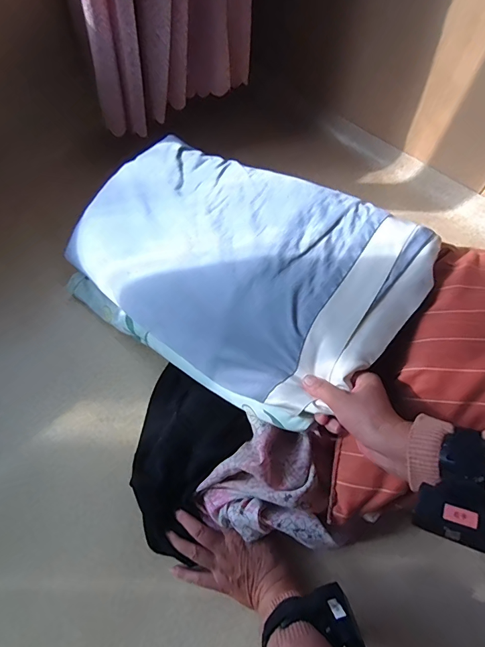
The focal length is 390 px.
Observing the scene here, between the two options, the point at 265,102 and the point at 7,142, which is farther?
the point at 265,102

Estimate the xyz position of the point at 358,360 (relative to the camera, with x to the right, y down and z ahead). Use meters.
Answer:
(0.132, 0.042, 0.440)

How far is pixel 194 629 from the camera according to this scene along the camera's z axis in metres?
0.493

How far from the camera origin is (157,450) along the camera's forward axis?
1.805 feet

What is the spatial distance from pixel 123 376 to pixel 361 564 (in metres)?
0.446

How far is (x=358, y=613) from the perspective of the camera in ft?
1.640

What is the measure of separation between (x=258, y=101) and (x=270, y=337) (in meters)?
0.680

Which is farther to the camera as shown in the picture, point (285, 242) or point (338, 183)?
point (338, 183)

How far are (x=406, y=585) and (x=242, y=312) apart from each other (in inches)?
17.01

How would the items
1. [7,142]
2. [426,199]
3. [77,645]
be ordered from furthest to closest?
[426,199]
[7,142]
[77,645]

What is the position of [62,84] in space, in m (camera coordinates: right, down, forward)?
(-0.369, -0.491, 0.792)

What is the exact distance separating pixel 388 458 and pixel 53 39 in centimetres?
94.9

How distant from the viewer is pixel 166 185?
60.9 centimetres

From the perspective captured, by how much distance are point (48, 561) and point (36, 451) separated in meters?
0.149

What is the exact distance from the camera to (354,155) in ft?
2.904

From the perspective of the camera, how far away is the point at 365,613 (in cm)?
50.2

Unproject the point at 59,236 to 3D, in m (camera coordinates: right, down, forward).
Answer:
(-0.372, -0.177, 0.788)

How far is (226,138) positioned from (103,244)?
511 millimetres

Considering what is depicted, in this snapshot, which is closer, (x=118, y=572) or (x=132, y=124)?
(x=118, y=572)

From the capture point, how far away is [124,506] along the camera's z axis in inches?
21.68

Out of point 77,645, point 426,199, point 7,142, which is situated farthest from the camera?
point 426,199

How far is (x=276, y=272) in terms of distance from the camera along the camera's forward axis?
1.606ft

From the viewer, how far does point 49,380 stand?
2.069 feet
